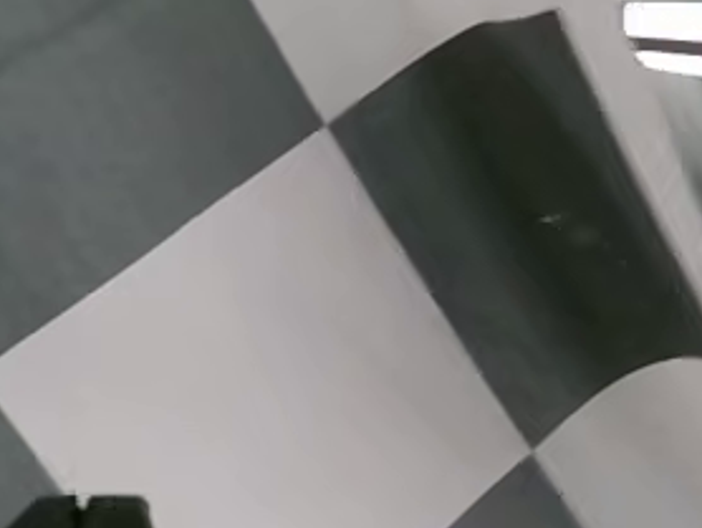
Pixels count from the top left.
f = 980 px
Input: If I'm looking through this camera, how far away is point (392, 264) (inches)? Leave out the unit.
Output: 15.4
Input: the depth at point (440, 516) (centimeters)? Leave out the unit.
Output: 39.5
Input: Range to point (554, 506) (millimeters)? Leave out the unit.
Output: 418
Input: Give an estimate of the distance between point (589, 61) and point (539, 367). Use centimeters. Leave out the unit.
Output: 12.9
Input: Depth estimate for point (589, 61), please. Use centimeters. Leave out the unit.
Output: 42.5
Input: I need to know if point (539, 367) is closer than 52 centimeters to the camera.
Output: Yes
